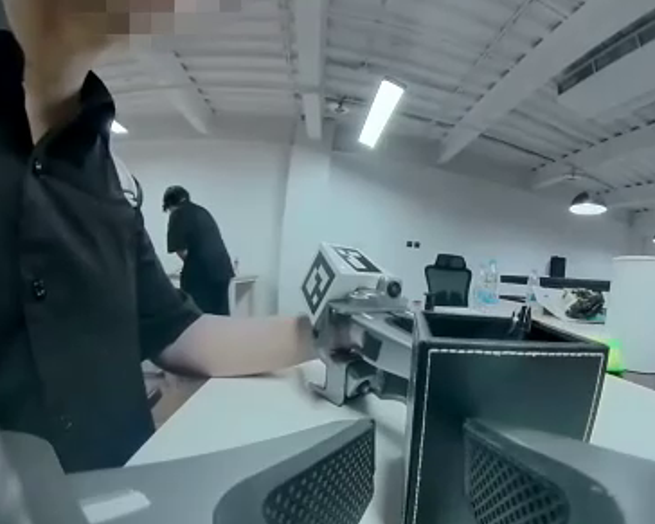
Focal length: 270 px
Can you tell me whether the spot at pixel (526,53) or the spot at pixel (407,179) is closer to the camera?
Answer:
spot at pixel (526,53)
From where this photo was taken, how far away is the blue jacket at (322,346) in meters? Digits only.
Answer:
Can't see any blue jacket
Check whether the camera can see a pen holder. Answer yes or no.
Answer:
Yes
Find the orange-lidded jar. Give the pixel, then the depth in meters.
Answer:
Not found
